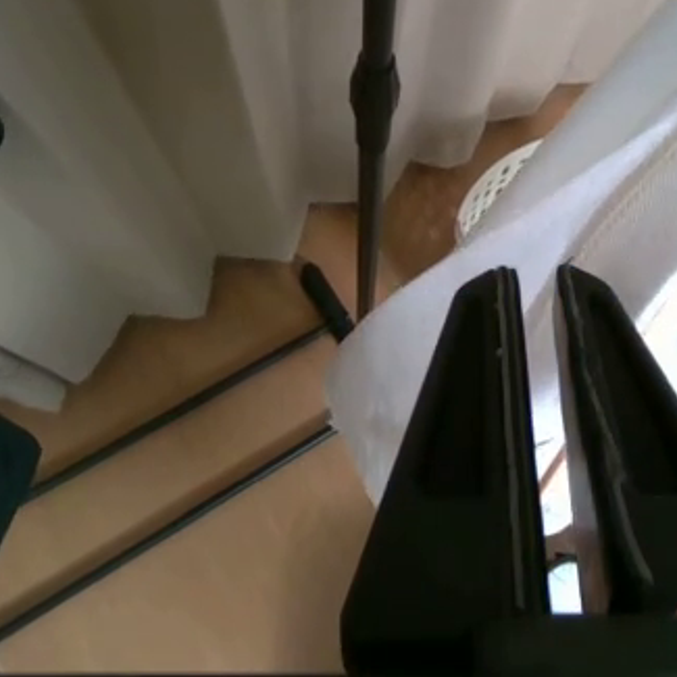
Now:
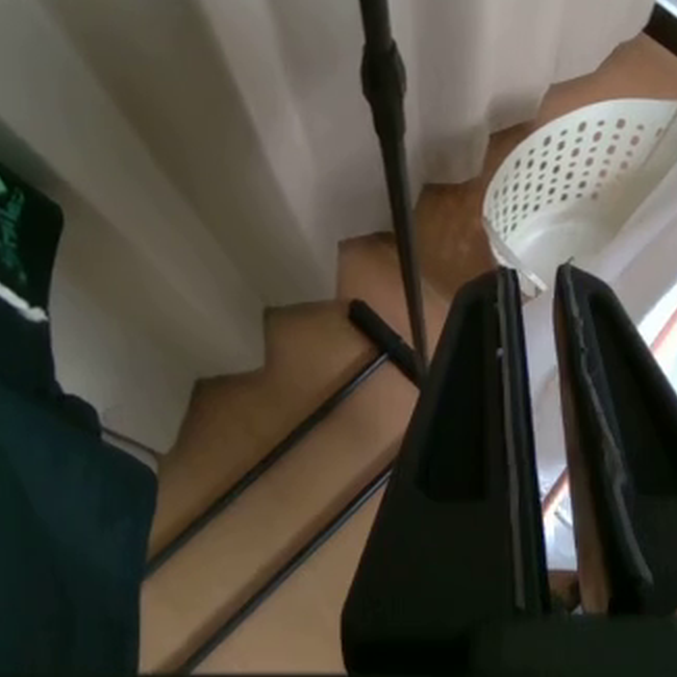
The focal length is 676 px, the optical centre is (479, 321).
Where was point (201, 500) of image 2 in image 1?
[108, 434]
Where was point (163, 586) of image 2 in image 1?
[47, 508]
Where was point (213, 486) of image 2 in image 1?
[124, 422]
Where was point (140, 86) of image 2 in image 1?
[117, 13]
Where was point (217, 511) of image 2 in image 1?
[123, 449]
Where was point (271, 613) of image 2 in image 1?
[158, 563]
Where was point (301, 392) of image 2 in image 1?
[235, 345]
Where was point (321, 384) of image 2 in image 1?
[259, 341]
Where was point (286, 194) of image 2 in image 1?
[259, 150]
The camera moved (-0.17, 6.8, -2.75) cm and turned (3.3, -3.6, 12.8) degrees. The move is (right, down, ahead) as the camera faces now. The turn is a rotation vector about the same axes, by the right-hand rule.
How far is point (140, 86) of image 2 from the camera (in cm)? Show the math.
Same point in image 1: (117, 13)
Lens distortion: small
Corrected for the turn = (117, 13) rotated by (-3.3, 3.6, -12.8) degrees = (125, 145)
Parallax in y = 145 − 86 = 59 px
Pixels from centre = 145 − 321 = -176 px
Depth = (focal length × move down − pixels from centre × move ahead) ÷ parallax = (676 × 6.8 − (-176) × (-2.75)) ÷ 59 = (4596.8 − 484) ÷ 59 = 4112.8 ÷ 59 = 69.7 cm
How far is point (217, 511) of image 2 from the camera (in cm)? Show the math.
Same point in image 1: (123, 449)
Lens distortion: small
Corrected for the turn = (123, 449) rotated by (-3.3, 3.6, -12.8) degrees = (211, 556)
Parallax in y = 556 − 511 = 45 px
Pixels from centre = 556 − 321 = 235 px
Depth = (focal length × move down − pixels from centre × move ahead) ÷ parallax = (676 × 6.8 − 235 × (-2.75)) ÷ 45 = (4596.8 − (-646.25)) ÷ 45 = 5243.05 ÷ 45 = 116.5 cm
